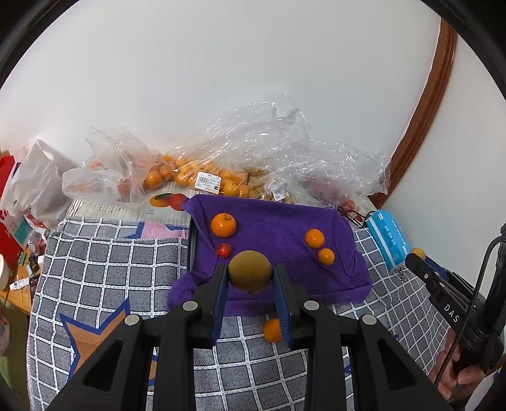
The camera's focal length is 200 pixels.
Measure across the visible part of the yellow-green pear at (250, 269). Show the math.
Actual size: about 2.5 cm
Endpoints: (243, 290), (257, 251)
Apparent size = sqrt((257 - 243)^2 + (290 - 251)^2) = 41 px
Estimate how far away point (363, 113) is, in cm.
42.9
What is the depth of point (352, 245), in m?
0.37
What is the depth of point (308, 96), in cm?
38.7
